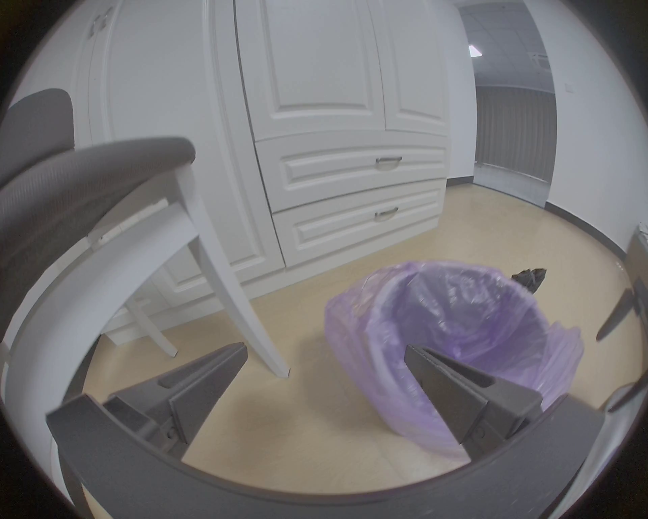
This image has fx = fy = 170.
I'd like the distance from the camera to pixel [266, 213]. A rough figure will do.
45 centimetres
At what distance from the camera does pixel [400, 178] appear? A rough figure will do.
56 centimetres
Range to pixel [228, 321]? A rough figure will do.
50 centimetres
